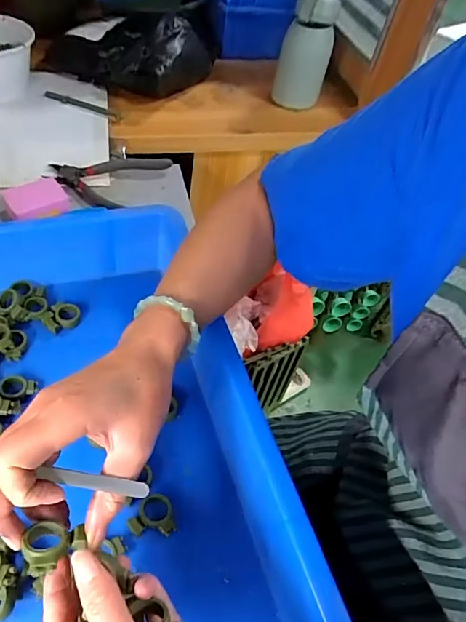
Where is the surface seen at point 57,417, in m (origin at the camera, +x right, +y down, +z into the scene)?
(-0.096, 0.058, 0.216)

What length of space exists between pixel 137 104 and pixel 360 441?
0.674 m

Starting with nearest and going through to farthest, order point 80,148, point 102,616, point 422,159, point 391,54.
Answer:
point 102,616 < point 422,159 < point 80,148 < point 391,54

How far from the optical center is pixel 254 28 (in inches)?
37.78

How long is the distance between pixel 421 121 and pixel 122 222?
0.932 ft

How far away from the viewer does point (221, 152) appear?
78.7 cm

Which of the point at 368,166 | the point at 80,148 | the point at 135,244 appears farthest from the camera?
the point at 80,148

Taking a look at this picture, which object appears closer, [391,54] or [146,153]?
[146,153]

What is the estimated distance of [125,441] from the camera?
0.241 m

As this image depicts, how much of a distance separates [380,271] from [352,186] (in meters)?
0.073

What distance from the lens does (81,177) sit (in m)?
0.631

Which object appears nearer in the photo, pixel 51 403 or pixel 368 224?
pixel 51 403

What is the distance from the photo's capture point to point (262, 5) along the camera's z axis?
0.938m

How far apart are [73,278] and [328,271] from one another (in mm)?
284

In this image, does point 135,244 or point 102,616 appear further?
point 135,244

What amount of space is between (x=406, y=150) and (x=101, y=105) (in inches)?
24.75

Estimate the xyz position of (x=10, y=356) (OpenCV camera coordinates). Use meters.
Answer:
(-0.220, 0.045, 0.396)

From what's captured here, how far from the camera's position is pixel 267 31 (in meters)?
0.971

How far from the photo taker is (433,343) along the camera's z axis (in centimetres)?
27.0

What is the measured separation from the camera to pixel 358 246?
346 millimetres

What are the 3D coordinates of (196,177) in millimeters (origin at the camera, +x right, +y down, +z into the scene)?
(-71, -221, 800)

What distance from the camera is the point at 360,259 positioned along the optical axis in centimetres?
35.5

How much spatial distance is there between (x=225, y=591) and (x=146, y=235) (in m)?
0.359
